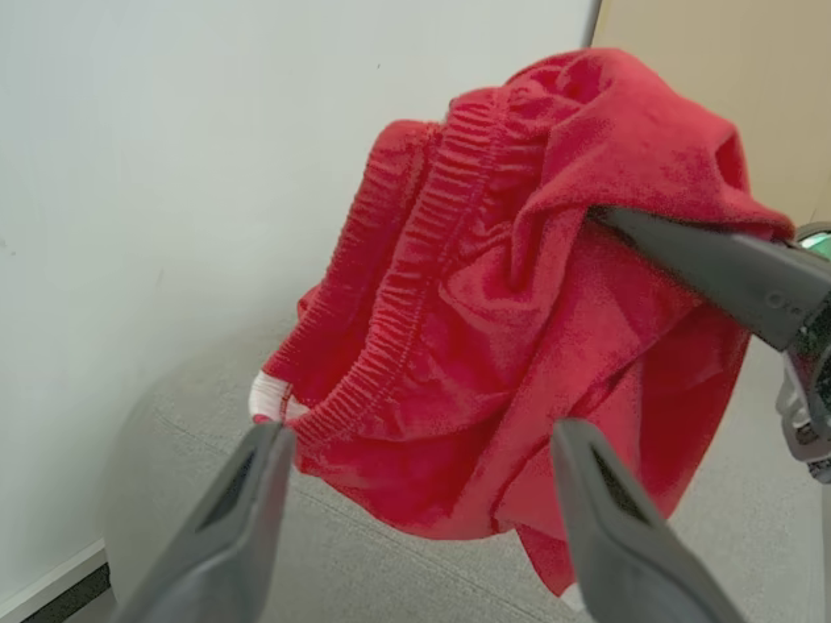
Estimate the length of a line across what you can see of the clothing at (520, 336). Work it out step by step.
Real span ≈ 15.8 cm
Edge pixels: (421, 536), (652, 72)
Span in pixels = sqrt((652 - 421)^2 + (536 - 72)^2) = 518 px
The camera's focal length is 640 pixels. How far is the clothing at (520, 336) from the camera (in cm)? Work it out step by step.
Depth = focal length * real span / span in pixels = 640 * 15.8 / 518 = 19.5 cm
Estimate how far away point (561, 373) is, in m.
0.187
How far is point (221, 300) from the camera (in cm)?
75.8
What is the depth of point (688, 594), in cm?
7.2
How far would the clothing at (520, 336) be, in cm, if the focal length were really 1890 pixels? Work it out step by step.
Depth = focal length * real span / span in pixels = 1890 * 15.8 / 518 = 57.6 cm
